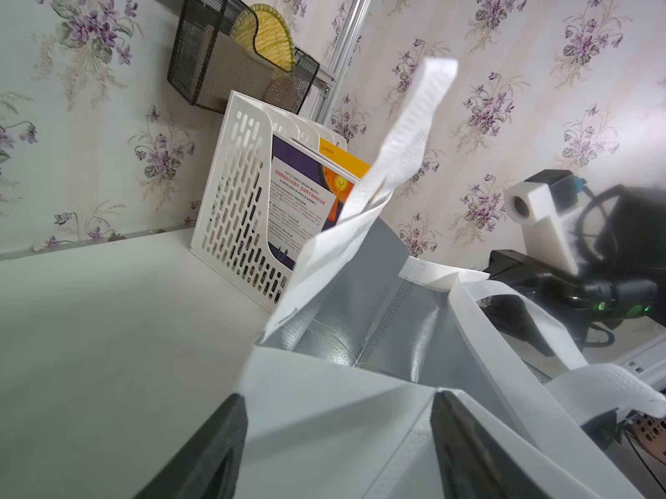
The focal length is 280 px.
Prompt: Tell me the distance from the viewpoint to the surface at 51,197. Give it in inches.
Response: 16.5 in

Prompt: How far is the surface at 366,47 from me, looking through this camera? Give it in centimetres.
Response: 77.4 cm

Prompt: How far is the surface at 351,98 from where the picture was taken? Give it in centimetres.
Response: 81.8 cm

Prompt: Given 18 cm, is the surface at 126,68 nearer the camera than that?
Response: no

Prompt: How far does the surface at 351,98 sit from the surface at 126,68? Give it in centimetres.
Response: 56.2 cm

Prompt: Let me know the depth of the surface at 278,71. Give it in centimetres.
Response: 52.5 cm

